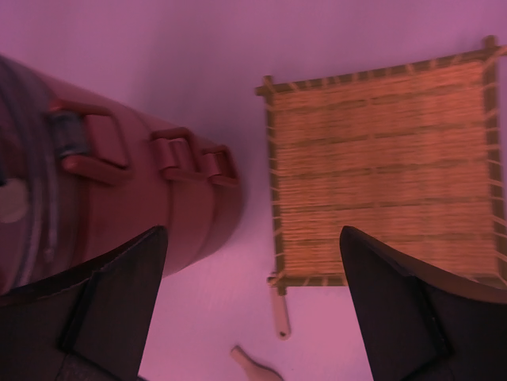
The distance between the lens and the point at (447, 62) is 28.3 cm.
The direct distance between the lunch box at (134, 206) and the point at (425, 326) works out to 15.2 cm.
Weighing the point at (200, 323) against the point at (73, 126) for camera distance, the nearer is the point at (73, 126).
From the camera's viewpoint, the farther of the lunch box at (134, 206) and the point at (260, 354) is the point at (260, 354).
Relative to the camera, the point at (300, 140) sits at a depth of 32.7 cm.
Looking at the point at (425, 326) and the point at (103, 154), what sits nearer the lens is the point at (425, 326).
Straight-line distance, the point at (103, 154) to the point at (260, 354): 28.6 cm.
